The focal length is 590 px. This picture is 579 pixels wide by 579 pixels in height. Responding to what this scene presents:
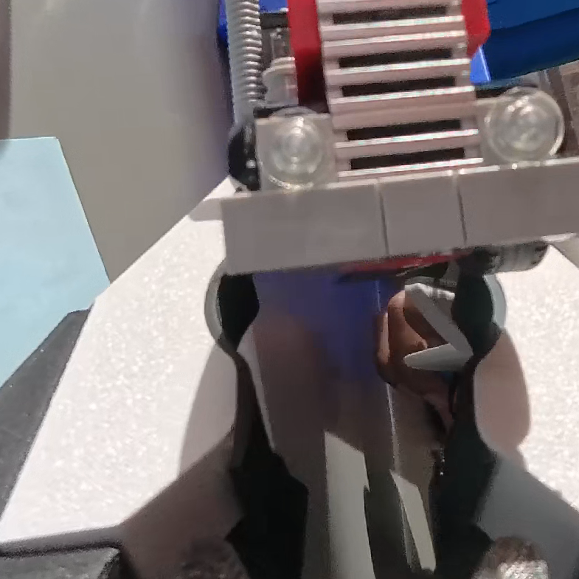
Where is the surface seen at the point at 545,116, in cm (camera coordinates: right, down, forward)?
(3.3, -2.3, 7.2)

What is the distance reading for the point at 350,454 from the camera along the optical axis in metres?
0.272

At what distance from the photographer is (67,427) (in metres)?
0.079

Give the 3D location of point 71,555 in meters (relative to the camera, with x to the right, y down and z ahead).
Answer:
(-0.022, 0.027, 0.067)

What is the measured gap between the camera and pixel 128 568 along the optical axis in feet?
0.226

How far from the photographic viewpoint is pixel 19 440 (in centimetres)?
7.9

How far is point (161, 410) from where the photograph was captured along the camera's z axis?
8.0 cm

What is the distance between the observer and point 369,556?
263 mm

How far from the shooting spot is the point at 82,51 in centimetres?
15.6

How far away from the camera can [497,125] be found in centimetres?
7.4

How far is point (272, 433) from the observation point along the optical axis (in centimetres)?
20.7
